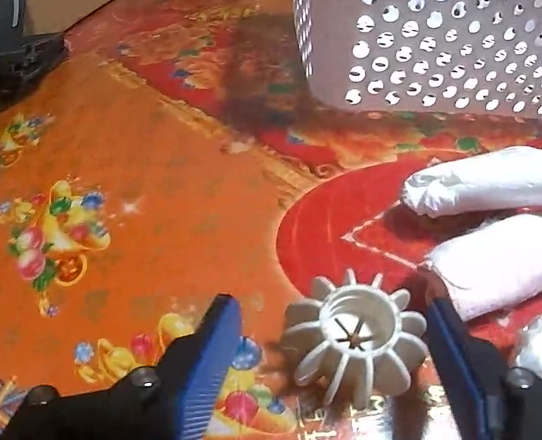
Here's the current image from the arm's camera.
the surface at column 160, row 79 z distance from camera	28.7 cm.
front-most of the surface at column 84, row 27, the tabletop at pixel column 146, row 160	The tabletop at pixel column 146, row 160.
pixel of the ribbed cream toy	column 353, row 338
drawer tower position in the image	Not in frame.
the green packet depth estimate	Not in the image.
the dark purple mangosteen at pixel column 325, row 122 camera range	Not in this picture.
